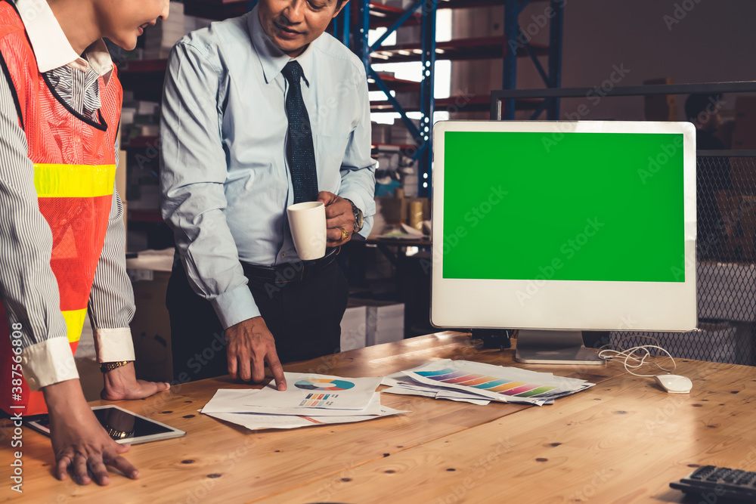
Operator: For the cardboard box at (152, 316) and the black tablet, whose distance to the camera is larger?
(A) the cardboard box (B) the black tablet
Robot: A
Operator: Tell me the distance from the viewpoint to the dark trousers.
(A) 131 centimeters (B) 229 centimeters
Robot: B
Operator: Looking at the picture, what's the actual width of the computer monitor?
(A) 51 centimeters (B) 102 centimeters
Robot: A
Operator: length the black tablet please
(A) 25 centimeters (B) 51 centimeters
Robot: A
